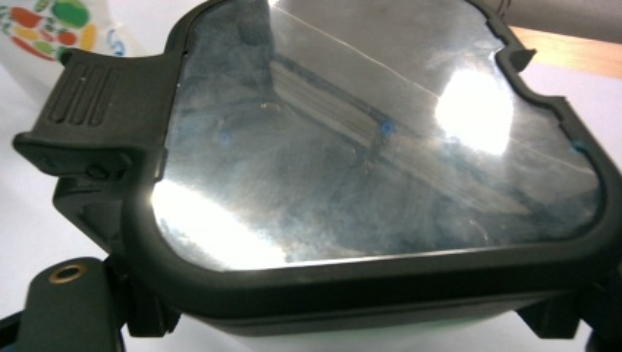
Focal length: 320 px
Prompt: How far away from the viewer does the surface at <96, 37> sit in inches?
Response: 8.9 inches

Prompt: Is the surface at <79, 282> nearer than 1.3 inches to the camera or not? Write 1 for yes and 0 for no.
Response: 0

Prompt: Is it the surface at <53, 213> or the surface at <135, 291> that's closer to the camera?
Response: The surface at <135, 291>

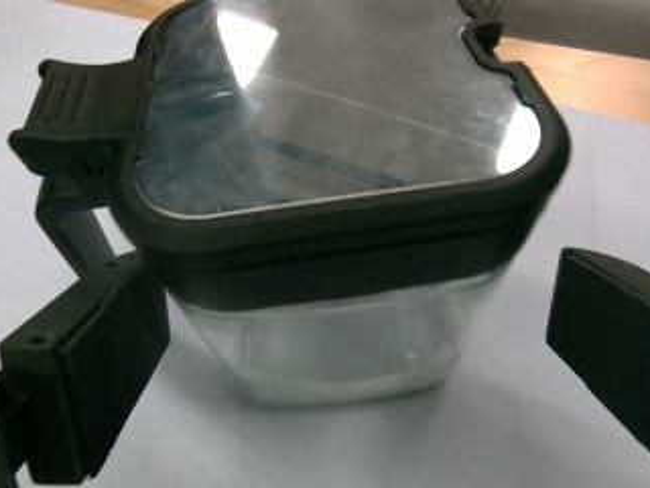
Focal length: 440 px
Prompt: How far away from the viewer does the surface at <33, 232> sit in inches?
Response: 7.2 inches

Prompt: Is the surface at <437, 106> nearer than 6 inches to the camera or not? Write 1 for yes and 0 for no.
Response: 1

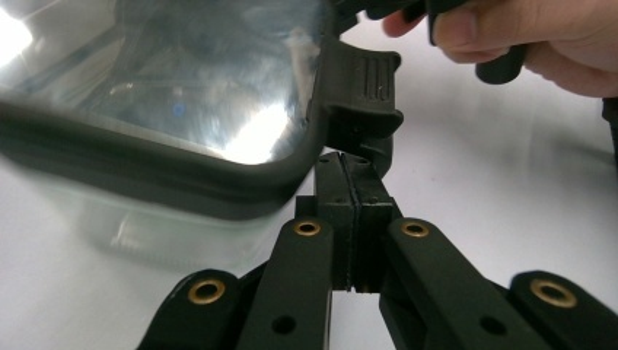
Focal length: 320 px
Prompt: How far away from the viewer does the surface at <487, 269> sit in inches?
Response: 6.7 inches

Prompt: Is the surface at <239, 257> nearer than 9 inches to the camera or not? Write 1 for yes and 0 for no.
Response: 1

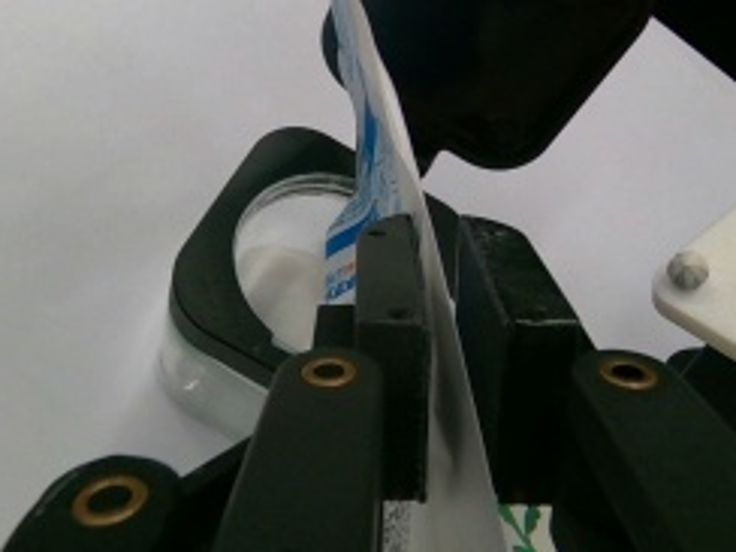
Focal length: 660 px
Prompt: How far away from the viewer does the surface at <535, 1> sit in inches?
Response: 6.4 inches

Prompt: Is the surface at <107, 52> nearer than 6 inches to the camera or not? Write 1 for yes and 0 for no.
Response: 0

